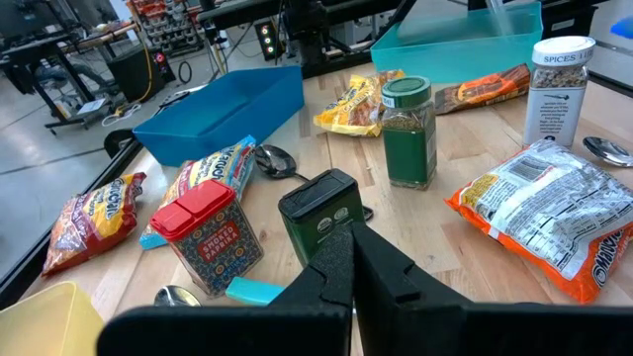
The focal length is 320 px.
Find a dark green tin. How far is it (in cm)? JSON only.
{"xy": [318, 214], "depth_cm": 22.9}
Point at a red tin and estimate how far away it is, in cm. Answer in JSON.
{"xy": [207, 232], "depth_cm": 25.8}
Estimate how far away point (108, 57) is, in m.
3.58
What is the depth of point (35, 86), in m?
3.05
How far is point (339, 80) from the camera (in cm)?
65.3
